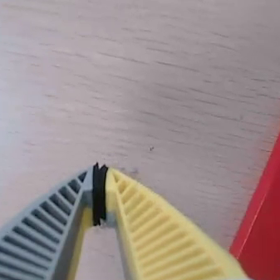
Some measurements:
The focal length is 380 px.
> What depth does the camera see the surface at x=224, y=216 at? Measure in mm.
Approximately 171 mm.
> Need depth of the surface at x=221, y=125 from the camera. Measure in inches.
Approximately 6.1 in.
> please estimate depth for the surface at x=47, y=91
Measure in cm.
Approximately 14.4 cm.
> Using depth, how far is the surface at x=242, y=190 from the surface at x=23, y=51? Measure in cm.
Approximately 10.7 cm.
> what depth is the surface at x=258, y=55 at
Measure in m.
Approximately 0.145 m.
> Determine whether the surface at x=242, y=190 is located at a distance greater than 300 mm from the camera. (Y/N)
N.
